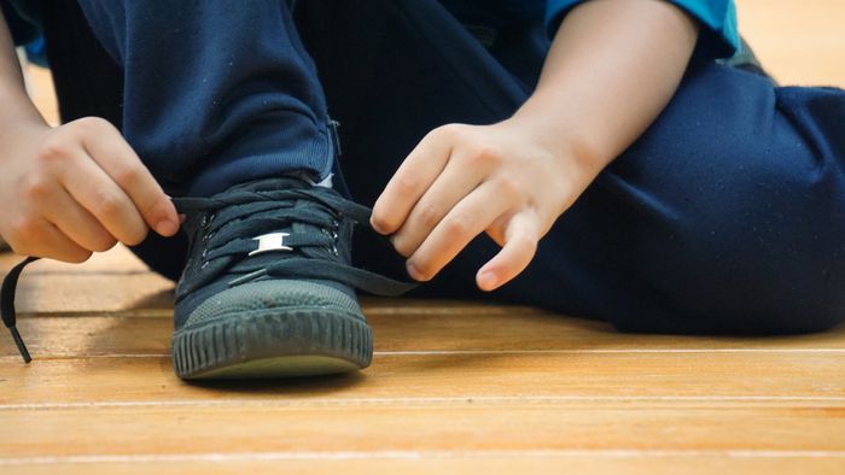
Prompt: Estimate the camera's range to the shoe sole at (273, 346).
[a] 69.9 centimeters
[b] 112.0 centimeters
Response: [a] 69.9 centimeters

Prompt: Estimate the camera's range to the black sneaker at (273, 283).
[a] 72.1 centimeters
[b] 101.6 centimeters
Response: [a] 72.1 centimeters

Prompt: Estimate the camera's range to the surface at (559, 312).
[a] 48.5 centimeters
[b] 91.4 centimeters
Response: [b] 91.4 centimeters

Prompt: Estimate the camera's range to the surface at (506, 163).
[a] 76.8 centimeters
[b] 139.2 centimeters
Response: [a] 76.8 centimeters

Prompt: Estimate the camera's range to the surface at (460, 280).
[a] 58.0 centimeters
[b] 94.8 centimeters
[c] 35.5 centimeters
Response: [b] 94.8 centimeters

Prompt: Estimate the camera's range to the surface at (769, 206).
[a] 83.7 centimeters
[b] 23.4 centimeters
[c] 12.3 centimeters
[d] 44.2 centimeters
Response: [a] 83.7 centimeters

